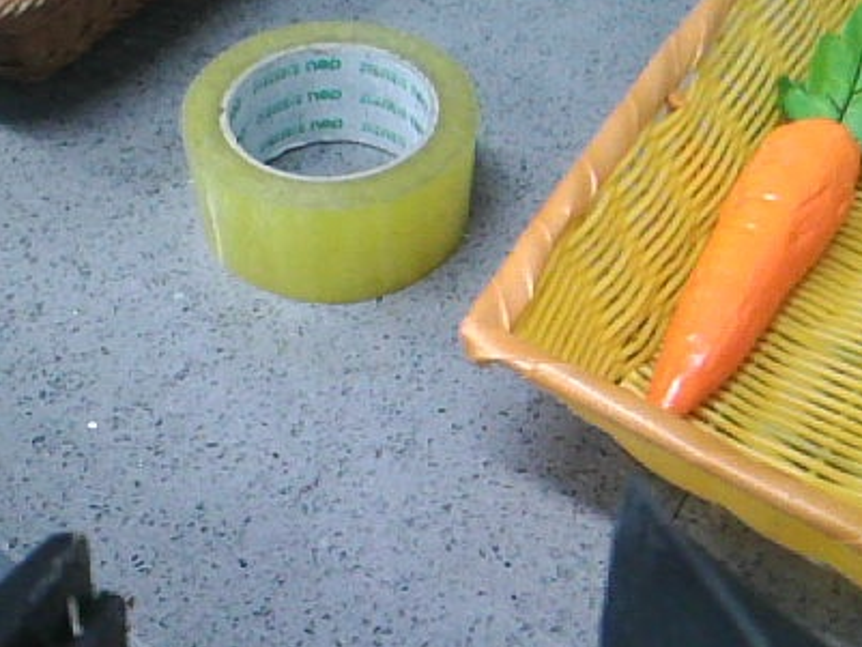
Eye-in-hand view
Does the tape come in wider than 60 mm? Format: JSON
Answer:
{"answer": true}
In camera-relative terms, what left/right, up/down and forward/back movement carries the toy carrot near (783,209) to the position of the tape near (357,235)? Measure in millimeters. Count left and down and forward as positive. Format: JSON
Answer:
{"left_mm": 144, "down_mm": 8, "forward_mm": 9}
